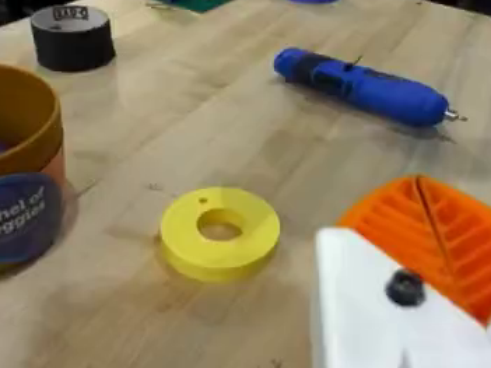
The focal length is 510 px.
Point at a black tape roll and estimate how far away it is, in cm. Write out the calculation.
Location: (73, 35)
Edge pixels: (34, 43), (111, 31)
Size in pixels = sqrt((111 - 34)^2 + (43 - 31)^2) = 78 px
Real size ≈ 8.5 cm
Depth = focal length * real size / size in pixels = 510 * 8.5 / 78 = 55.6 cm
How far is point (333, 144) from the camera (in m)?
0.520
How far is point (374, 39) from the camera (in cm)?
76.7
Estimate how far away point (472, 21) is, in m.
0.883
